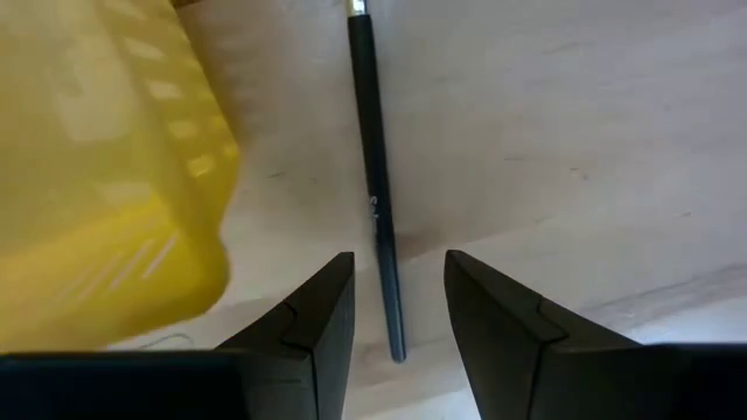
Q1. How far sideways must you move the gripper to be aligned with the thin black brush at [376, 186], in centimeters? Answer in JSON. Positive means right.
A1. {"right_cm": -0.9}

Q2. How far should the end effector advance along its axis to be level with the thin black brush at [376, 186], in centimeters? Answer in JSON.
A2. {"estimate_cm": 1.6}

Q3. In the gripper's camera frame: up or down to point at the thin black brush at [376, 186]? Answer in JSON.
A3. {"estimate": "up"}

